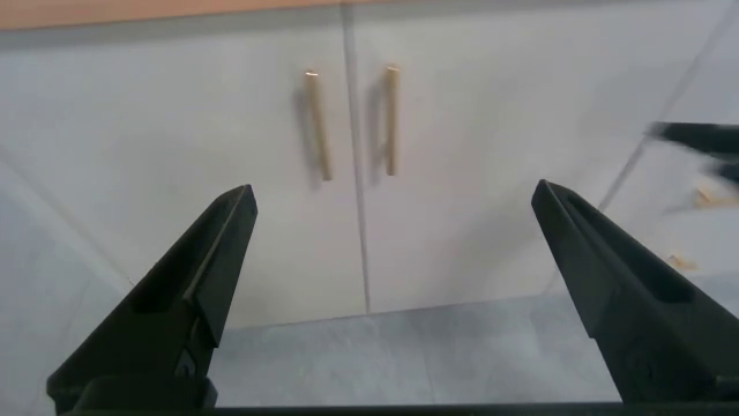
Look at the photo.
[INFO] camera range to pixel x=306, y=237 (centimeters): 61.2
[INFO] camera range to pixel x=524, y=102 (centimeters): 44.5
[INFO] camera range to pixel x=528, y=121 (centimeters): 46.9
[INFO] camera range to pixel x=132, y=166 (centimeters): 46.8
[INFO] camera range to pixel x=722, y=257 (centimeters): 86.0
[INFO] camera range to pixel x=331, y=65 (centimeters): 39.0
